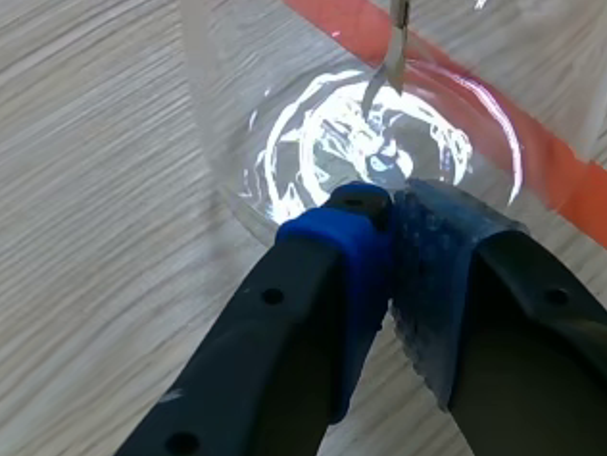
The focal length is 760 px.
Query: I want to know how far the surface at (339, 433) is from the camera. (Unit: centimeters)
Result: 16.2
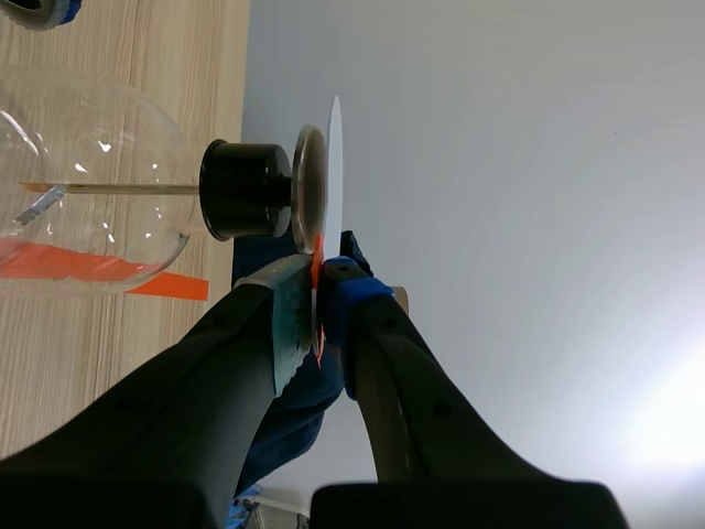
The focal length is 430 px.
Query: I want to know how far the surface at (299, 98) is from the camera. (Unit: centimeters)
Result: 86.5
